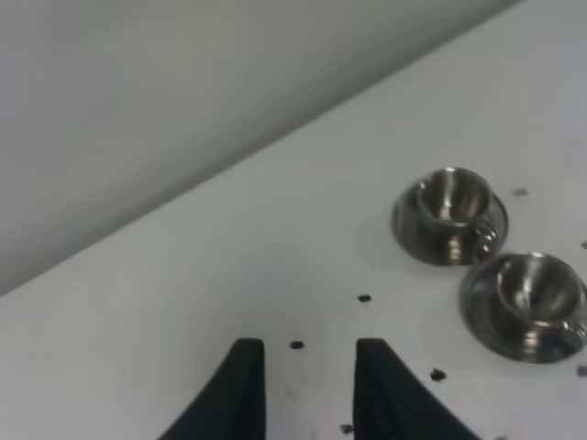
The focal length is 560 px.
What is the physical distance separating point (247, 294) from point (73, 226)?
204 mm

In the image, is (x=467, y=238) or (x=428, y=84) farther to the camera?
(x=428, y=84)

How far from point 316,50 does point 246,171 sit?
0.498 ft

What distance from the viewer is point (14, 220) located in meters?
0.51

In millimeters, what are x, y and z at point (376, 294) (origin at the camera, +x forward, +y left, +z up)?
(457, -69, -63)

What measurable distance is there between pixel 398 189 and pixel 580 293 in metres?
0.18

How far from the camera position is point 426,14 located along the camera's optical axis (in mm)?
645

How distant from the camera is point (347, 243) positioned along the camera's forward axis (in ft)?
1.60

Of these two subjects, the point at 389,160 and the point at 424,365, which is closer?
the point at 424,365

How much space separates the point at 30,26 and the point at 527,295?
16.49 inches

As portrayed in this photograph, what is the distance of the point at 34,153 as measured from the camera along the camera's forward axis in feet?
1.58

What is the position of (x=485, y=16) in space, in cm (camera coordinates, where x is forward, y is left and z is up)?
(69.5, -23.9, 24.8)

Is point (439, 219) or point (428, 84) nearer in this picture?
point (439, 219)

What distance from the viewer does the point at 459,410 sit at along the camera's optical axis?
0.40 meters

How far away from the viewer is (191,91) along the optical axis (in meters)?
0.53

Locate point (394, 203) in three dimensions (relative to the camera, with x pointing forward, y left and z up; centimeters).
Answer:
(50.5, -9.3, 1.3)

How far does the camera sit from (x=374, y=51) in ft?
2.10

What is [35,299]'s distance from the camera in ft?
1.66

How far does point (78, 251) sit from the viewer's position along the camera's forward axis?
0.58 metres

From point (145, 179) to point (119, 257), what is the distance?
92mm

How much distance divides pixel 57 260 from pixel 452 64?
45.9cm
